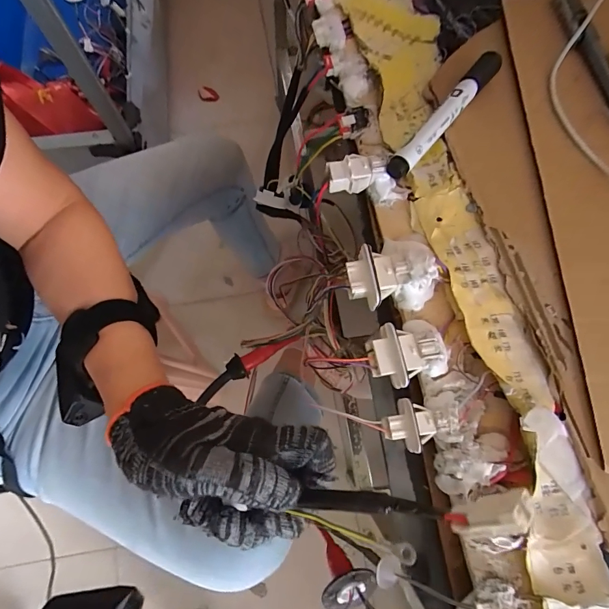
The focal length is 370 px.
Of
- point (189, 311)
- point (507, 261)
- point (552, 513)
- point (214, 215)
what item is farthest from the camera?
point (189, 311)

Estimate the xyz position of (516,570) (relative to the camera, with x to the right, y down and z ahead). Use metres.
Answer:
(0.125, 0.157, 0.218)

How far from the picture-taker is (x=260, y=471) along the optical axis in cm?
19.6

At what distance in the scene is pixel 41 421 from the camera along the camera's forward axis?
0.420 m

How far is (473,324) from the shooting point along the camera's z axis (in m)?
0.247

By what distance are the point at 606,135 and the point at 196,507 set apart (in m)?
0.403

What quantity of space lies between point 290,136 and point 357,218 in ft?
0.541

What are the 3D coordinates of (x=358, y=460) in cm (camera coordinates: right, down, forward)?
(10.9, 31.7, 74.9)

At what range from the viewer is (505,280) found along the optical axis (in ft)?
0.849

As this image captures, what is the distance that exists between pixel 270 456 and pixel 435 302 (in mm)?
151

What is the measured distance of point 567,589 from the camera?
8.29 inches

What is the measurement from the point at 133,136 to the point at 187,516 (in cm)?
82.0

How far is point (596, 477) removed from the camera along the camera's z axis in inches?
8.83

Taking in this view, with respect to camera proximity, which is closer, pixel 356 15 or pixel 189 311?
pixel 356 15

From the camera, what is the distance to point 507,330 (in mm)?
250

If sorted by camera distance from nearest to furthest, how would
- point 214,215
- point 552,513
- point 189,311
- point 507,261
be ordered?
point 552,513, point 507,261, point 214,215, point 189,311

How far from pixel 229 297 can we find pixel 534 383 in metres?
0.938

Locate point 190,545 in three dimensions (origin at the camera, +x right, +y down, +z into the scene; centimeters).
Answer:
(-11.6, 24.5, 36.9)

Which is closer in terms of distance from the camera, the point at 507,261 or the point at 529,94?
the point at 507,261

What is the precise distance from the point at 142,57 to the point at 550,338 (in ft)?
3.744

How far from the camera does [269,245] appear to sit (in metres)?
0.825

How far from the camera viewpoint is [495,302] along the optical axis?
25.6cm

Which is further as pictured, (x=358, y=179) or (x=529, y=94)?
(x=529, y=94)
